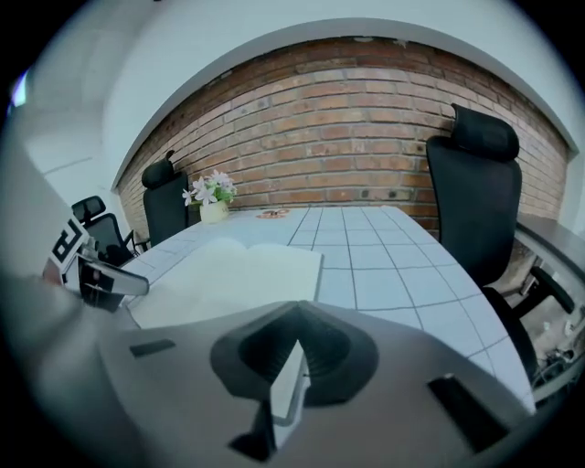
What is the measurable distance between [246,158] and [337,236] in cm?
53.9

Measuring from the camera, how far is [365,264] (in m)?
0.19

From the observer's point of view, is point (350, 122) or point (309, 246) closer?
point (309, 246)

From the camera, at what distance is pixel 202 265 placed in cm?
23.5

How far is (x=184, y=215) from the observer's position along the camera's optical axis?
22.94 inches

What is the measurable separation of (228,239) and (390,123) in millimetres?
651

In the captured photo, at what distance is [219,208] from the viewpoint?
1.639 ft

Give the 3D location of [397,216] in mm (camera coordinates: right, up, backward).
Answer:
(293, 47, -346)

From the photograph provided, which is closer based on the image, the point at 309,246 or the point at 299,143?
the point at 309,246

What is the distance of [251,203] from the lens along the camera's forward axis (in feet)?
2.12

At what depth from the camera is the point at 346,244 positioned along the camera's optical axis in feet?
0.82

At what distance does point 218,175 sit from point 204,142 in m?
0.36

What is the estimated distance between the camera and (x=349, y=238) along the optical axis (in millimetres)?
270

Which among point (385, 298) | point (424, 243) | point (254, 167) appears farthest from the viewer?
point (254, 167)

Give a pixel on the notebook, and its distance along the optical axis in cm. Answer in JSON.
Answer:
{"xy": [229, 275], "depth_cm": 20.4}

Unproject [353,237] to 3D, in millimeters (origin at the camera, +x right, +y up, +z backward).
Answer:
(117, -10, -271)

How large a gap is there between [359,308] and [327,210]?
367 millimetres

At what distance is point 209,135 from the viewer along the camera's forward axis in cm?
54.9
